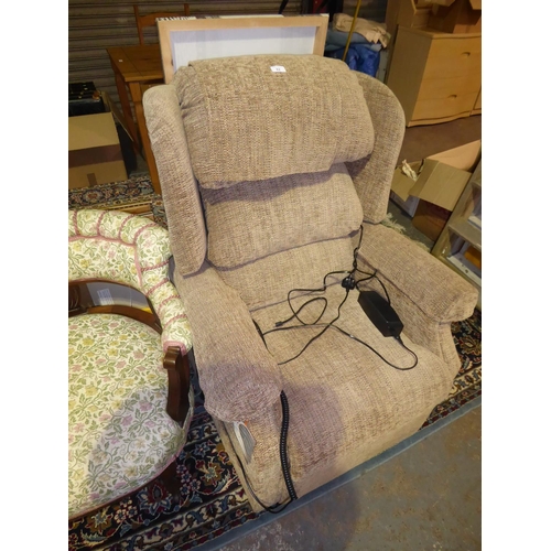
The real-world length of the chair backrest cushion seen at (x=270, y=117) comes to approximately 0.51 meters.
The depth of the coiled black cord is 1.11 meters.
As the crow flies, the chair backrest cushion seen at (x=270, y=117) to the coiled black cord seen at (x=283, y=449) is 0.86 meters.
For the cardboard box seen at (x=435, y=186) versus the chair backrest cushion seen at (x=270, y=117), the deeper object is the cardboard box.
